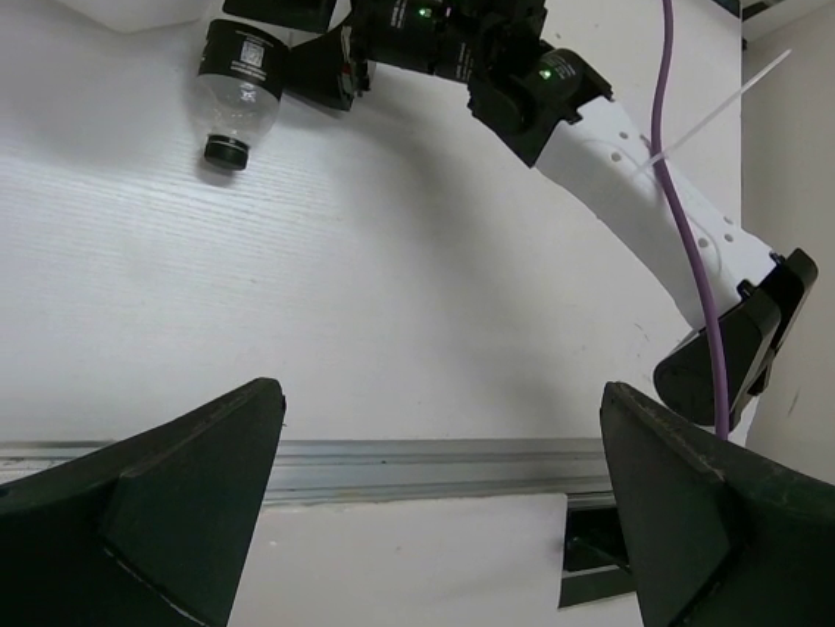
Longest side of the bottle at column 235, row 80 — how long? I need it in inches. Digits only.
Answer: 4.3
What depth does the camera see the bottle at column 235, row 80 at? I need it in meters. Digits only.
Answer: 0.434
